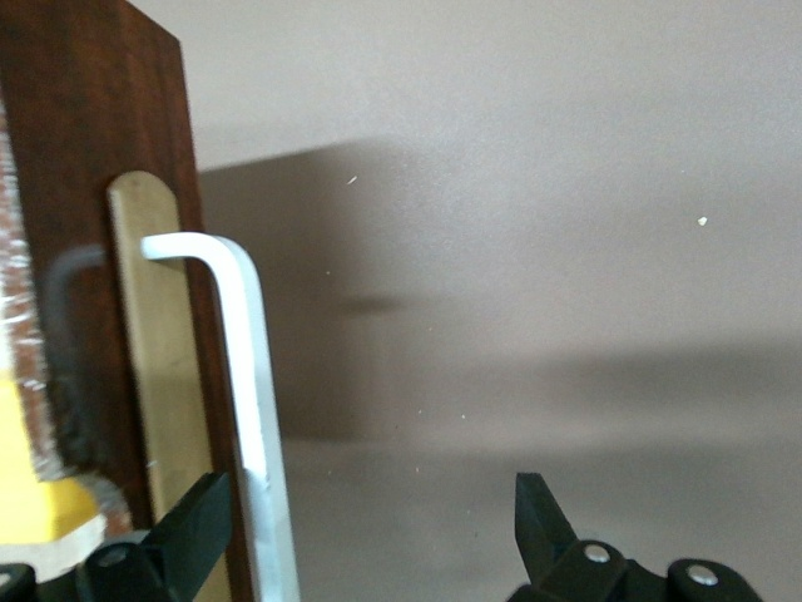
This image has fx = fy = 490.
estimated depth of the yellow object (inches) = 5
